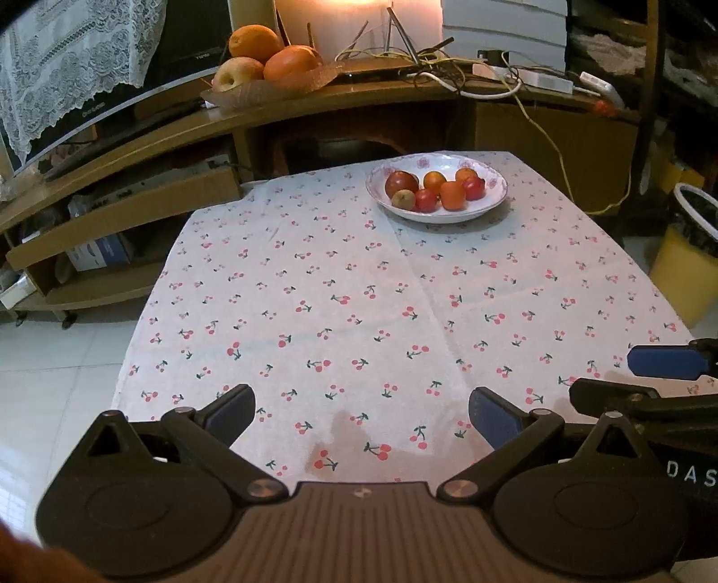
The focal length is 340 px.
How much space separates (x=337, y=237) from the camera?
38.4 cm

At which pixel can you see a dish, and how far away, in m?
(265, 88), 0.381 m

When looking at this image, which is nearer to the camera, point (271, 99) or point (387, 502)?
point (387, 502)

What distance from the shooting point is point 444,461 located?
19.8cm

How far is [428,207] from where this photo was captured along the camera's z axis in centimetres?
38.0

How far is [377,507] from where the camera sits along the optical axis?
0.180 ft

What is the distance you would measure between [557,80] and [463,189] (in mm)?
499

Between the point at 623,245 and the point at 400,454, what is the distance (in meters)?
0.92

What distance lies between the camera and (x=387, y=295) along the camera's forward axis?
1.020ft

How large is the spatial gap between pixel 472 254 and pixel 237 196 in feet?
1.19

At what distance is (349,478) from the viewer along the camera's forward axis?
0.20 metres

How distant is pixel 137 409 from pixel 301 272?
0.703 ft

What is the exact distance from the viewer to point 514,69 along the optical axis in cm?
56.4

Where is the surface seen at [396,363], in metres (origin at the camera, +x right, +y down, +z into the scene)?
(0.027, 0.041, 0.258)

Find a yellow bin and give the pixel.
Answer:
(686, 265)

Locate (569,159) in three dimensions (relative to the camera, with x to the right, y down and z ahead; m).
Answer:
(0.419, -0.306, 0.530)

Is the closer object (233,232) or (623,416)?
(623,416)

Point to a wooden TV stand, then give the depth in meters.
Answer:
(313, 103), 0.427 meters

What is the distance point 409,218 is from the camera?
0.37 m

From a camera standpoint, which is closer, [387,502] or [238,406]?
[387,502]

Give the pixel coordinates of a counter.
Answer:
(359,314)
